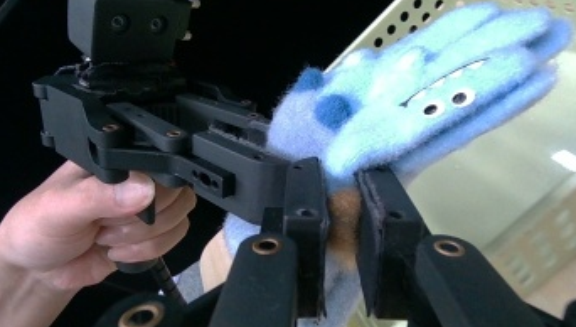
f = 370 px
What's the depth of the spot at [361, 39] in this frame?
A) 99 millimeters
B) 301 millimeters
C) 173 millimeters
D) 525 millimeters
B
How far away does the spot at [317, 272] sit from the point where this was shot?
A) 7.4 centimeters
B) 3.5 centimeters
A
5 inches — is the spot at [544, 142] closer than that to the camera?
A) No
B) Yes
A
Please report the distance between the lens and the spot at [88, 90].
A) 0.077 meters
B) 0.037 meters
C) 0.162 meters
C
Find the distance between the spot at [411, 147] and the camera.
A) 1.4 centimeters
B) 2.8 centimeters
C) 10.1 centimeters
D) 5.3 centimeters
C
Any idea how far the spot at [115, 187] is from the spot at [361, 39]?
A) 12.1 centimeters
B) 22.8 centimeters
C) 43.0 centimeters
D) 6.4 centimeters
B
